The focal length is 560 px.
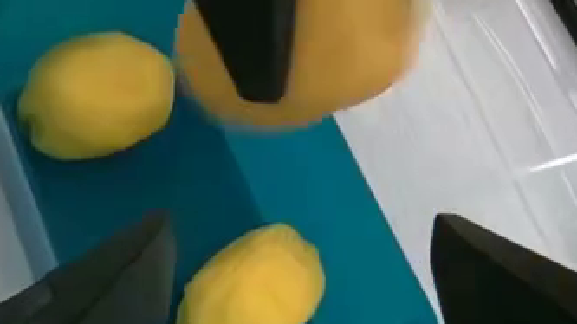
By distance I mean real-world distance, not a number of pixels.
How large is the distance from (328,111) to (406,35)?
0.027 meters

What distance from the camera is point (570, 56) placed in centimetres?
51.1

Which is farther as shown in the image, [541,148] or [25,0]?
[541,148]

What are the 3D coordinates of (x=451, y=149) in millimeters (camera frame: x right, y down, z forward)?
(107, -9, 378)

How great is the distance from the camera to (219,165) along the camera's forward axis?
0.912ft

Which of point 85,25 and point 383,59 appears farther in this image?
point 85,25

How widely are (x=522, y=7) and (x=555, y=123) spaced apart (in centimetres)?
11.8

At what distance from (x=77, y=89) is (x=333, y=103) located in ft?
0.358

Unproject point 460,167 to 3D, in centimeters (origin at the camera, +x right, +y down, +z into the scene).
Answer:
(11.2, 0.3, 37.6)

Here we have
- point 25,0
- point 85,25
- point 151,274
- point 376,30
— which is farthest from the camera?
point 85,25

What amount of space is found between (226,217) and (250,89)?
141mm

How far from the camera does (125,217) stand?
0.243 meters

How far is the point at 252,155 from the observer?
0.276 m

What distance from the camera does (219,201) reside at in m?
0.270

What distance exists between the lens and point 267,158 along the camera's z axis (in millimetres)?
269

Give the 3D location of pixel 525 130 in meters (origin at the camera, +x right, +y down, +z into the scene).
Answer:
(0.178, -0.024, 0.431)

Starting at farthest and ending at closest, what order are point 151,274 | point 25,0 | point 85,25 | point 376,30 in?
point 85,25 → point 25,0 → point 376,30 → point 151,274

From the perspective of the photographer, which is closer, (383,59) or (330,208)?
(383,59)

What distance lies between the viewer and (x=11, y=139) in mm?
172

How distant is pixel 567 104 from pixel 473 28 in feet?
0.342

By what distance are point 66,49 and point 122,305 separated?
0.165m

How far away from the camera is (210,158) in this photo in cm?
27.7

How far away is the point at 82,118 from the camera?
7.98 inches
